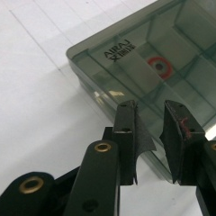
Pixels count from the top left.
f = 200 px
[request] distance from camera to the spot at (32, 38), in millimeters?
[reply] Roughly 277 millimeters.
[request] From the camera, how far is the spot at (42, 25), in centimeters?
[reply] Looks like 30 centimeters.
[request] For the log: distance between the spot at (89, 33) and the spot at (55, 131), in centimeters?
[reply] Close to 19 centimeters.
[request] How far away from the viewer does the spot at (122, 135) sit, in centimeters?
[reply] Estimated at 8 centimeters.
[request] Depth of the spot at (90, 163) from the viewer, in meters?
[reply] Looks like 0.07 meters.
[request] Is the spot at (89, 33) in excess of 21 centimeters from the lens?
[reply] Yes.
